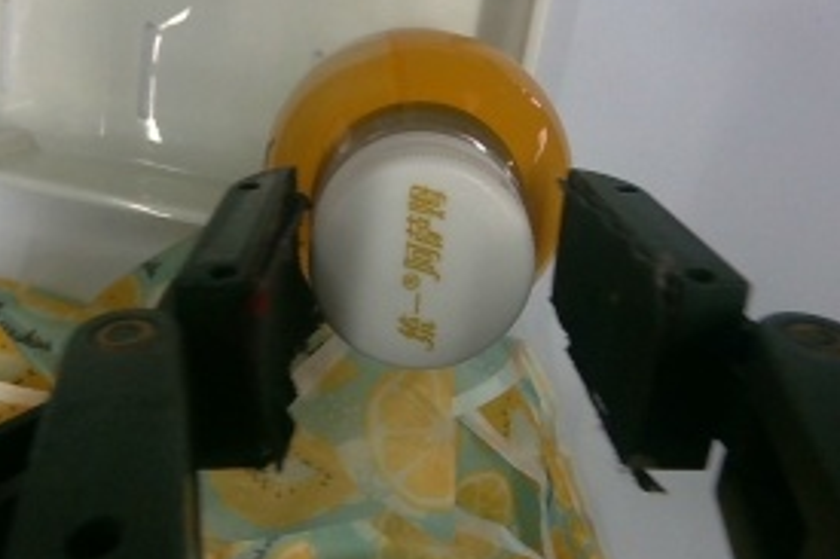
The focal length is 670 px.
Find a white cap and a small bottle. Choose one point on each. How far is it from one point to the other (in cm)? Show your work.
White cap: pixel (420, 227), depth ≈ 9.5 cm
Small bottle: pixel (416, 132), depth ≈ 9.8 cm
Offset in the image plane ≈ 1.4 cm
Depth offset = 9.8 - 9.5 = 0.3 cm
Distance = √(offset in the image plane² + depth offset²) = √(1.4² + 0.3²) = 1.4 cm
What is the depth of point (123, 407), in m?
0.061
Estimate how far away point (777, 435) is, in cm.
6.2
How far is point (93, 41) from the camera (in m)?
0.245
